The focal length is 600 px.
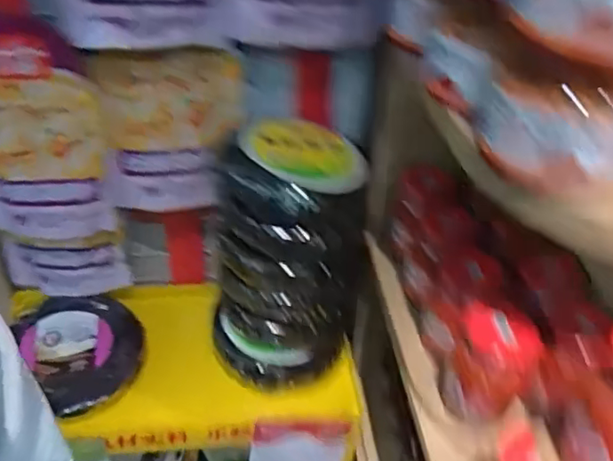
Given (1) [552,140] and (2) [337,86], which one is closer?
(1) [552,140]

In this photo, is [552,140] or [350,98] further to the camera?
[350,98]

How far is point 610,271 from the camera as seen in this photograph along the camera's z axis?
0.67 meters

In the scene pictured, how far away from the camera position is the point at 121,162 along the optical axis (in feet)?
2.77

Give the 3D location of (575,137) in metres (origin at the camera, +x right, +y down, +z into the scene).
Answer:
(0.177, -0.061, 0.398)

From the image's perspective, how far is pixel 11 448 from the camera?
352mm

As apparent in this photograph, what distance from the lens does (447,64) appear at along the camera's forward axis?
1.775 ft

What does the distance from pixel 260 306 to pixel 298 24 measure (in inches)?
14.89

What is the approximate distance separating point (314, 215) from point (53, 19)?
391 millimetres

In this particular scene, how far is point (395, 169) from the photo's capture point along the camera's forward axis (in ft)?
2.67

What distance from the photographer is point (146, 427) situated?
0.84 m

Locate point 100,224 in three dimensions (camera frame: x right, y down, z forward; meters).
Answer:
(-0.292, -0.008, 0.859)

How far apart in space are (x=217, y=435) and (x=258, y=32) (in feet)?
1.81

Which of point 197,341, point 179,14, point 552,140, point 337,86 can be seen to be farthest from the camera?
point 197,341

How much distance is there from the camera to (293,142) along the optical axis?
801 mm

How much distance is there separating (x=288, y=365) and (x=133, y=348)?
246 mm

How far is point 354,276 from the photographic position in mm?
852

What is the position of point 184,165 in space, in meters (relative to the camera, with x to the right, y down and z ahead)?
(-0.173, -0.091, 0.854)

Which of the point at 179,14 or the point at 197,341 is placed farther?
the point at 197,341

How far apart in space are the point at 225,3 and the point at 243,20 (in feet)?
0.11

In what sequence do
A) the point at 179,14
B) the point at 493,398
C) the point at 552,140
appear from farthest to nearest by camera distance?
the point at 179,14
the point at 493,398
the point at 552,140

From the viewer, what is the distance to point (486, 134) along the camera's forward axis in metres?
0.45

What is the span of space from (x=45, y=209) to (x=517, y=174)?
2.141ft
